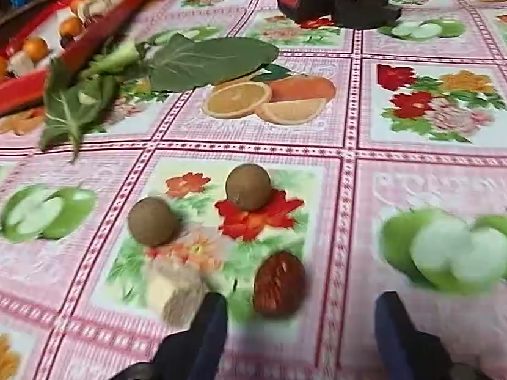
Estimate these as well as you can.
Q: What depth would a depth sensor at the camera report for the pale beige chunk? Roughly is fine.
A: 13 cm
Q: The red date width? Roughly is fine.
A: 2 cm
Q: I'd like to know the distance between the red-black box seen at (301,3) and the red date seen at (278,283). Roughly is fine.
A: 30 cm
